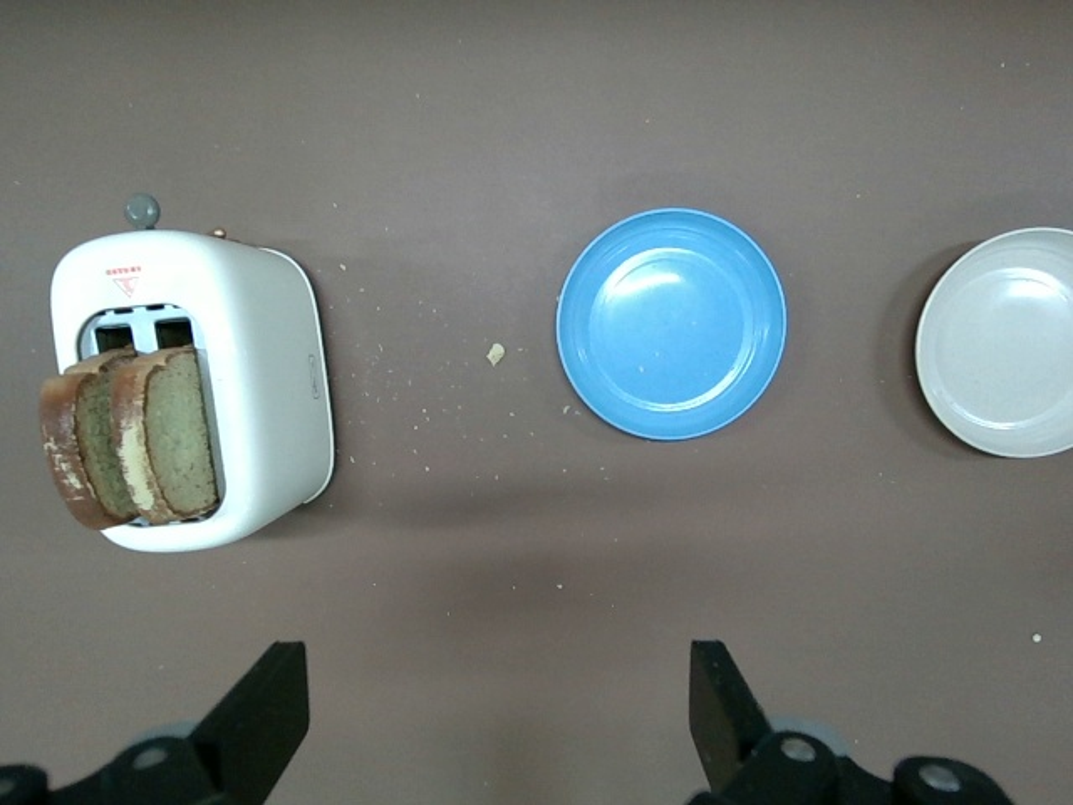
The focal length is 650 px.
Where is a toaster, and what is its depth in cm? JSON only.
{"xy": [151, 289], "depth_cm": 43.0}
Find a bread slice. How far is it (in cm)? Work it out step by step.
Position in the image: (158, 403)
Opposite edges: (148, 355), (174, 521)
Size in the image = √((174 − 148)² + (521 − 355)²) = 168 px
True size ≈ 10.3 cm
Distance = focal length × true size ÷ size in the image = 650 × 10.3 ÷ 168 = 39.9 cm
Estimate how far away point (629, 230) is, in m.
0.560
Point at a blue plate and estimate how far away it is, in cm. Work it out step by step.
Position in the image: (673, 302)
Opposite edges: (671, 208), (671, 438)
Size in the image = 438 − 208 = 230 px
True size ≈ 20.0 cm
Distance = focal length × true size ÷ size in the image = 650 × 20.0 ÷ 230 = 56.5 cm
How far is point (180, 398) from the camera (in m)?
0.410
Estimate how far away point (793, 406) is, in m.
0.592
